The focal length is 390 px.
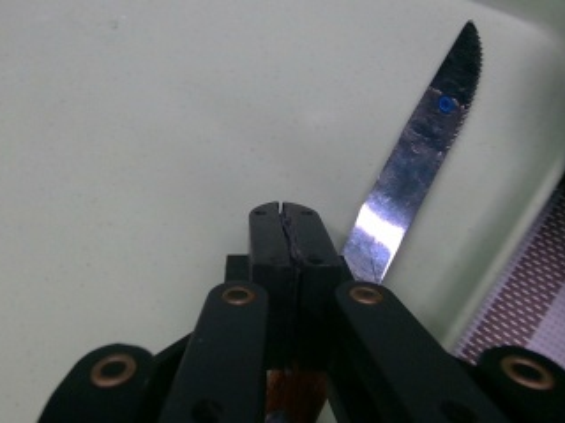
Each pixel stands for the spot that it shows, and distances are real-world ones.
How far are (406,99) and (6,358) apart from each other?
151 mm

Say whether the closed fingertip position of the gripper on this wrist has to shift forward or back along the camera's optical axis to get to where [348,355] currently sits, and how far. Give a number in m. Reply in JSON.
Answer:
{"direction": "back", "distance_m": 0.046}

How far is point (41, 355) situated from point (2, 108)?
102 mm

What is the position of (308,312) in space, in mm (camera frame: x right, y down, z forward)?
(5, 20, 76)

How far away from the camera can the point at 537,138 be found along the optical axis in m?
0.116

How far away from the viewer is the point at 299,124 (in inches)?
5.19

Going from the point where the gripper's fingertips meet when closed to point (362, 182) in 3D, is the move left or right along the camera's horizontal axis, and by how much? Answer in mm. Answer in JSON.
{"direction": "right", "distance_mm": 26}

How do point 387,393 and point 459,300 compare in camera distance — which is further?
point 459,300

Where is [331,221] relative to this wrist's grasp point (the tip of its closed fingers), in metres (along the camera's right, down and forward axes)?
(0.016, -0.003, 0.005)

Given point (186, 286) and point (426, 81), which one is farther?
point (426, 81)

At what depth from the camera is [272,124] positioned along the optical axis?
0.133 meters

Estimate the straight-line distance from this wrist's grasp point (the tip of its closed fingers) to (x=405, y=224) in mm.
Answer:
37

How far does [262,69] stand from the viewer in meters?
0.143

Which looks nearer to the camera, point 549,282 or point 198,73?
point 549,282

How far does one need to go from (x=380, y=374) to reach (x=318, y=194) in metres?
0.073

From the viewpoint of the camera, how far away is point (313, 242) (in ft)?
0.271

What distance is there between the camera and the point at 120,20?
0.159 m

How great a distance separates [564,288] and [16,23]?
23.1 cm

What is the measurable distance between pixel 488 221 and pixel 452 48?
0.215 ft

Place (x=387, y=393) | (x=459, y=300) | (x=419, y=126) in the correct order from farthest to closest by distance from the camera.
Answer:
(x=419, y=126)
(x=459, y=300)
(x=387, y=393)

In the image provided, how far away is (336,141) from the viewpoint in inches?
5.04

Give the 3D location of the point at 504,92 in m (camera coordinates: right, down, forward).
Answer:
(0.071, -0.039, 0.130)

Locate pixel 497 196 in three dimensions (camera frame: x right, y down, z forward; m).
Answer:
(0.060, -0.004, 0.114)

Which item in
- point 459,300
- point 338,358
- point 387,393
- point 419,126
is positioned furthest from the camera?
point 419,126

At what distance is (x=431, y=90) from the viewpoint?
0.433 ft

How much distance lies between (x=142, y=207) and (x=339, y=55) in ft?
0.293

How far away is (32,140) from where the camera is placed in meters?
0.138
